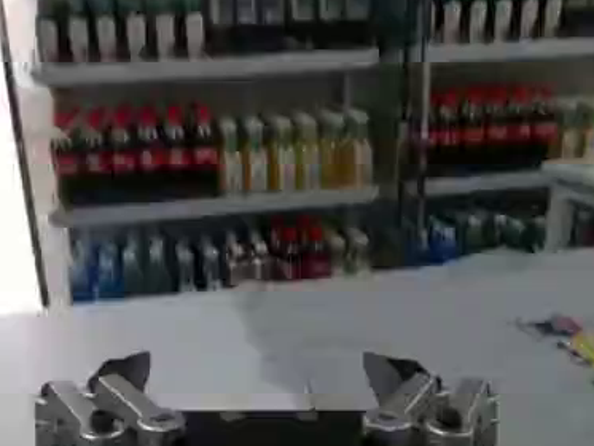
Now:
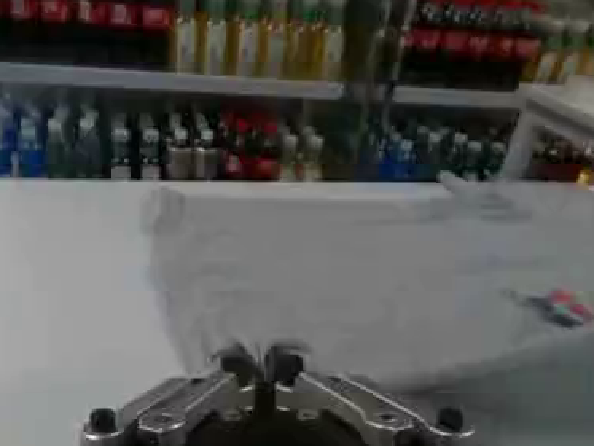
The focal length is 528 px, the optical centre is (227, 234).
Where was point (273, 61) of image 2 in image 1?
[310, 176]
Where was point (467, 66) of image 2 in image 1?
[491, 154]
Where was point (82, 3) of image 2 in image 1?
[144, 154]
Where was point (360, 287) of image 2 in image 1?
[385, 352]
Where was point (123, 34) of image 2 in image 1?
[181, 173]
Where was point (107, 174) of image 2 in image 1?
[176, 291]
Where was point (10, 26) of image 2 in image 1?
[88, 180]
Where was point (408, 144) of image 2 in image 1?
[450, 230]
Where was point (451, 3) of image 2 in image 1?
[464, 103]
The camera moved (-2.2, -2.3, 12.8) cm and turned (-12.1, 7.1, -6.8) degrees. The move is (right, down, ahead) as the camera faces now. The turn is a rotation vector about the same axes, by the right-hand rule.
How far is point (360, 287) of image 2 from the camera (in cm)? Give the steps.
Match in image 1: (385, 352)
Lens distortion: small
Without the rotation = (385, 352) rotated by (12.1, -7.1, 6.8) degrees = (305, 250)
Shift in x = 305 - 360 = -55 px
Pixels from centre = 305 - 227 = 78 px
Depth = (focal length * move right - pixels from centre * move ahead) / shift = (528 * (-2.2) - 78 * 12.8) / (-55) = (-1161.6 - 998.4) / (-55) = -2160 / (-55) = 39.3 cm
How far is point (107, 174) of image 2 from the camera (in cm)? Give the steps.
Match in image 1: (176, 291)
Lens distortion: small
Without the rotation = (176, 291) rotated by (12.1, -7.1, 6.8) degrees = (109, 169)
Shift in y = 169 - 174 = -5 px, too small to triangulate
Depth: about 130.9 cm
